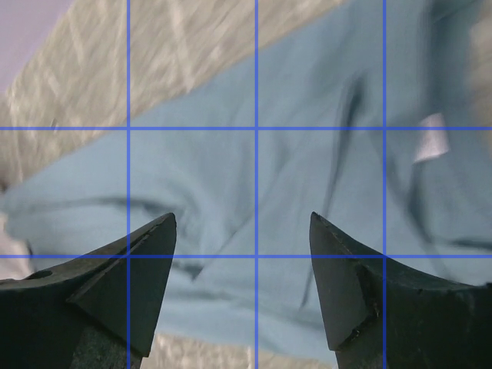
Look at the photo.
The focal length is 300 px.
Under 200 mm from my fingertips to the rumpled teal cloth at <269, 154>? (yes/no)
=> Yes
